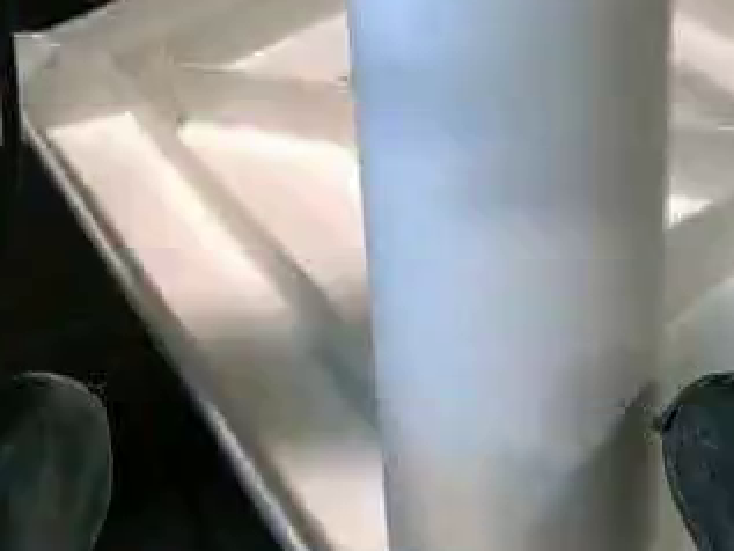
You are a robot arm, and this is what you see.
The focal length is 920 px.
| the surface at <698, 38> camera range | 46.5 centimeters |
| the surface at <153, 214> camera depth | 40.6 centimeters |
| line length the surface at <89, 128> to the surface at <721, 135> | 29.7 centimeters |
